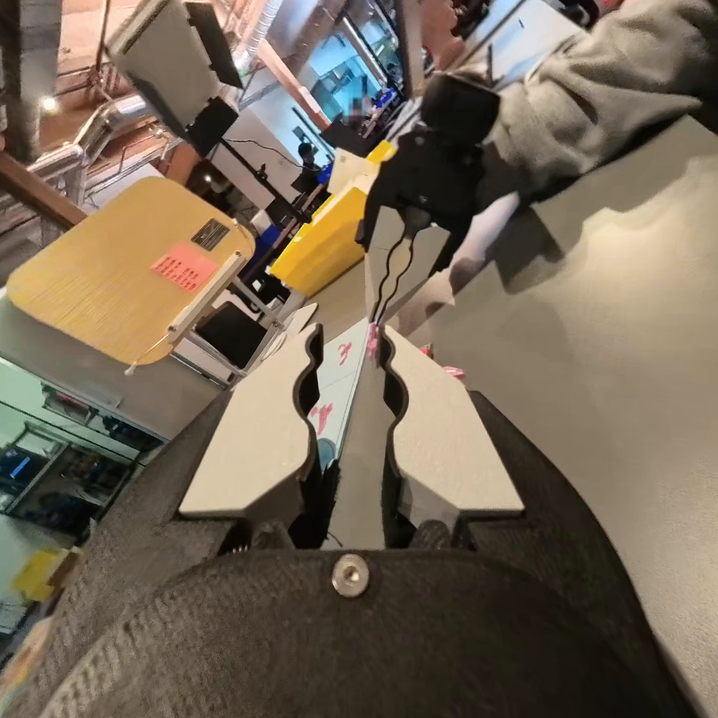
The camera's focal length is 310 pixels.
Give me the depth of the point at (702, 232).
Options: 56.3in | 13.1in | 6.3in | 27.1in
6.3in
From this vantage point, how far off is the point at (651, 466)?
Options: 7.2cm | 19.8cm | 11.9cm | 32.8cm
11.9cm
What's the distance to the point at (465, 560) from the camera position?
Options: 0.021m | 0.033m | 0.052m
0.052m
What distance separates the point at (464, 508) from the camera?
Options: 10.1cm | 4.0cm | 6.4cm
6.4cm
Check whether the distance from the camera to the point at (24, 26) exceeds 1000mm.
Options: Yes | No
Yes
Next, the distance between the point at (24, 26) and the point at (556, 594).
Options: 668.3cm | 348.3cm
348.3cm
